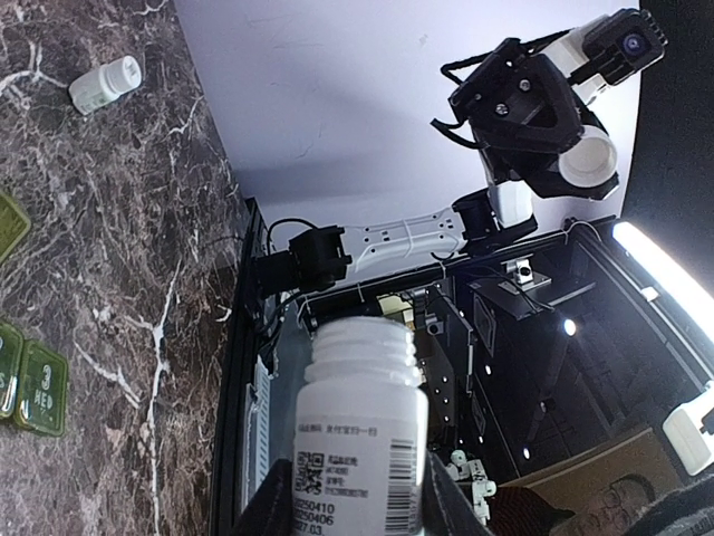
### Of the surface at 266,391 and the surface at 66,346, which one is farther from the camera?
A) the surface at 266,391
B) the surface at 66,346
A)

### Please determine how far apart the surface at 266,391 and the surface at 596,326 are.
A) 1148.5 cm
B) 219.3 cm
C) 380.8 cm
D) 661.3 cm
C)

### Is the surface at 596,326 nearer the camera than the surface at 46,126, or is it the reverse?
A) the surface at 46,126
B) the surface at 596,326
A)

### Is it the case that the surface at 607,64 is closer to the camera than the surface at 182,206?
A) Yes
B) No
A)

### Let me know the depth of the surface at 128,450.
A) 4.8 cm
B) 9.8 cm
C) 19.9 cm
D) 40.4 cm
C)

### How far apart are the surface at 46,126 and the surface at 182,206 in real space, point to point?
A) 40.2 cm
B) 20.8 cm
B)

